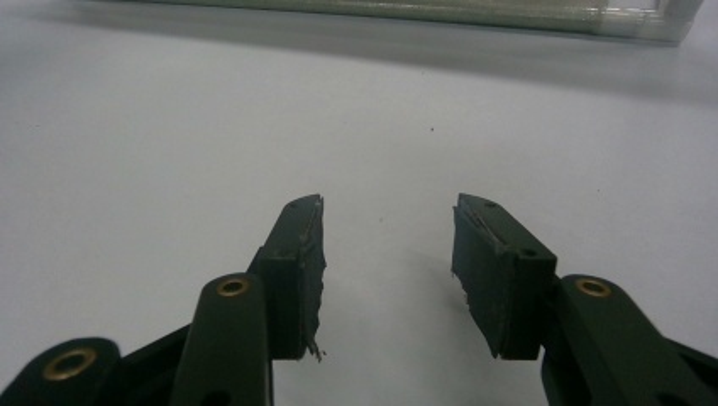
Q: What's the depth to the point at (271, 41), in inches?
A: 9.1
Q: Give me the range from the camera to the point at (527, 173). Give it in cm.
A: 14.0
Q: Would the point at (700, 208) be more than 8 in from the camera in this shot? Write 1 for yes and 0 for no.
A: 0
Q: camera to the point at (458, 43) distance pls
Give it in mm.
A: 193
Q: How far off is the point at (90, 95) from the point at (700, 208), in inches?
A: 12.5
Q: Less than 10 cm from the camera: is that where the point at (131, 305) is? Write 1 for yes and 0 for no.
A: 0
